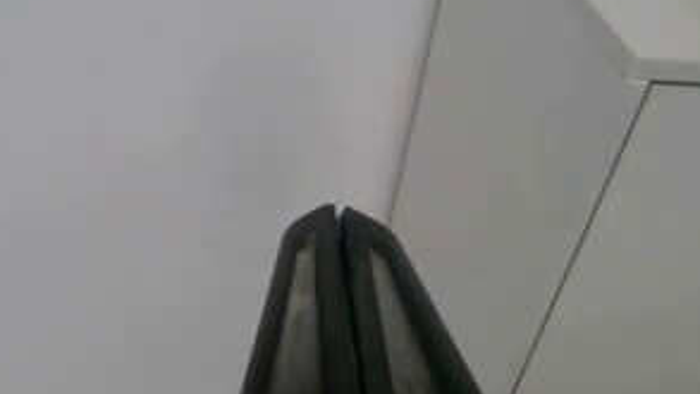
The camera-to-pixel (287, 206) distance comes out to 0.61 m.
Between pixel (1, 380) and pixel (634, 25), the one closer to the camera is pixel (634, 25).
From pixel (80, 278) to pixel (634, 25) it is 0.48 m.
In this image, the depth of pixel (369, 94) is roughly 0.56 m.
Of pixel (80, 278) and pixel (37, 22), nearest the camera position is pixel (37, 22).
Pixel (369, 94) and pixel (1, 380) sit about 0.44 m from each other.
